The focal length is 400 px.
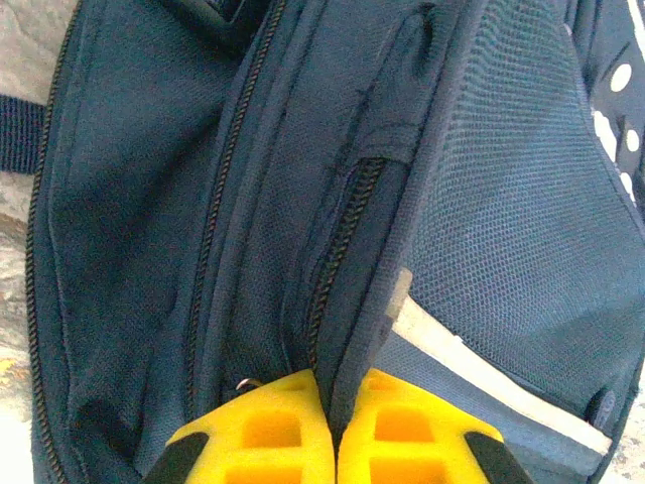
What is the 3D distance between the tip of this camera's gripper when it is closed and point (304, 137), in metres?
0.061

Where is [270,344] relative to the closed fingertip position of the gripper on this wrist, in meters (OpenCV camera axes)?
(-0.014, -0.009, 0.007)

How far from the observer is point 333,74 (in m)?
0.096

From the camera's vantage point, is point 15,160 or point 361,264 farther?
point 15,160

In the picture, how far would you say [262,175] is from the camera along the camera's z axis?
0.099 meters

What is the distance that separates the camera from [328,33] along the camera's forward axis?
96 mm

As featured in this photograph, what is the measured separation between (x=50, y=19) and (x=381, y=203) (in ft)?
0.441

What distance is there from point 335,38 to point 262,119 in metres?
0.026

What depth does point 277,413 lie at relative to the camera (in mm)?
71

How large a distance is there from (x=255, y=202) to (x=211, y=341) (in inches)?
1.45

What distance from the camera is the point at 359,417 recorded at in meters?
0.068

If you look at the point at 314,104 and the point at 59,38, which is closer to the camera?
the point at 314,104

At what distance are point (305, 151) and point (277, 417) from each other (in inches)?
2.37

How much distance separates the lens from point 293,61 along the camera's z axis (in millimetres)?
96

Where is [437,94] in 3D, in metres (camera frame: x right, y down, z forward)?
(0.023, -0.029, 0.077)

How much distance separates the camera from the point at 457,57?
0.078 m

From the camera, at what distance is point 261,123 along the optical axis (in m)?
0.097

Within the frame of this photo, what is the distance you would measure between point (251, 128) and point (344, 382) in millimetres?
64

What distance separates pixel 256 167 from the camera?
0.320ft

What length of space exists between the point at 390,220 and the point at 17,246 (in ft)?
0.434

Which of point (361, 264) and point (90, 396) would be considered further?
point (90, 396)

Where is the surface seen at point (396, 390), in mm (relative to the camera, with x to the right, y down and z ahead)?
(15, 29, 76)

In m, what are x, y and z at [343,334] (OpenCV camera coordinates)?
(0.004, 0.018, 0.076)

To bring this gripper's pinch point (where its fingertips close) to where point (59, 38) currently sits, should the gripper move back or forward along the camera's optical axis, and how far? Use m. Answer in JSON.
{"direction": "forward", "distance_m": 0.041}
